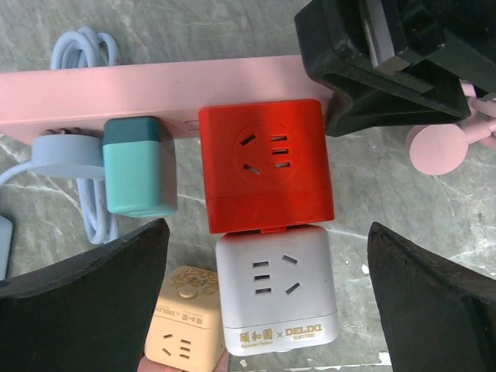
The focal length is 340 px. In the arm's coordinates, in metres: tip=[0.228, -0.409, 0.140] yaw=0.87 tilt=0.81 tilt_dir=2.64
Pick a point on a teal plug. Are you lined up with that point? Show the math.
Teal plug: at (138, 167)
Spot straight below the gripper: (268, 226)
Gap right in the picture ≈ -0.060 m
Gap up in the picture ≈ 0.026 m
Picture right, in the arm's axes = (cos(yaw), sin(yaw)) = (cos(0.87), sin(0.87)) = (0.645, 0.764)
Picture up, in the arm's axes = (-sin(yaw), cos(yaw)) = (-0.764, 0.645)
Move = gap right × picture right + gap up × picture up = -0.060 × (0.645, 0.764) + 0.026 × (-0.764, 0.645) = (-0.059, -0.029) m
New position = tip + move = (0.228, -0.409) + (-0.059, -0.029) = (0.169, -0.438) m
Length of the move = √((-0.059)² + (-0.029)²) = 0.066 m
Lined up (within 0.02 m)? 0.066 ≥ 0.02, so no
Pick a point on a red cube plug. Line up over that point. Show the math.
Red cube plug: at (267, 167)
Spot straight below the gripper: (268, 226)
Gap right in the picture ≈ -0.002 m
Gap up in the picture ≈ 0.027 m
Picture right, in the arm's axes = (cos(yaw), sin(yaw)) = (cos(0.87), sin(0.87)) = (0.645, 0.764)
Picture up, in the arm's axes = (-sin(yaw), cos(yaw)) = (-0.764, 0.645)
Move = gap right × picture right + gap up × picture up = -0.002 × (0.645, 0.764) + 0.027 × (-0.764, 0.645) = (-0.022, 0.016) m
New position = tip + move = (0.228, -0.409) + (-0.022, 0.016) = (0.206, -0.393) m
Length of the move = √((-0.022)² + 0.016²) = 0.027 m
Lined up before moving (within 0.02 m)? 0.027 ≥ 0.02, so no
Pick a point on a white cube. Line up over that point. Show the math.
White cube: at (276, 294)
Spot straight below the gripper: (268, 226)
Gap right in the picture ≈ 0.004 m
Gap up in the picture ≈ -0.034 m
Picture right, in the arm's axes = (cos(yaw), sin(yaw)) = (cos(0.87), sin(0.87)) = (0.645, 0.764)
Picture up, in the arm's axes = (-sin(yaw), cos(yaw)) = (-0.764, 0.645)
Move = gap right × picture right + gap up × picture up = 0.004 × (0.645, 0.764) + (-0.034) × (-0.764, 0.645) = (0.029, -0.019) m
New position = tip + move = (0.228, -0.409) + (0.029, -0.019) = (0.257, -0.428) m
Length of the move = √(0.029² + (-0.019)²) = 0.035 m
Lined up before moving (within 0.02 m)? 0.035 ≥ 0.02, so no
